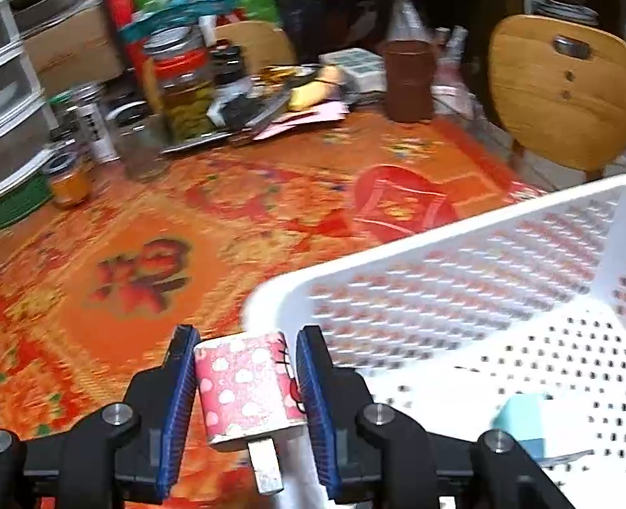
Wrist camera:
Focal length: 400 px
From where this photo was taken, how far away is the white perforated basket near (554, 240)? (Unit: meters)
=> 0.251 m.
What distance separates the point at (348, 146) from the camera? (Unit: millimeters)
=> 571 mm, roughly.
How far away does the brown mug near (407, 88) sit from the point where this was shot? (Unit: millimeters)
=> The brown mug near (407, 88) sits about 571 mm away.
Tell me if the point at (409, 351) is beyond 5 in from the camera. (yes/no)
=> yes
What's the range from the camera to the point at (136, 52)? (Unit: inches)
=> Looks like 37.2 in.
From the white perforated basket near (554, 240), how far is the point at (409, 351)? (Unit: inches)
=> That's roughly 5.2 in.
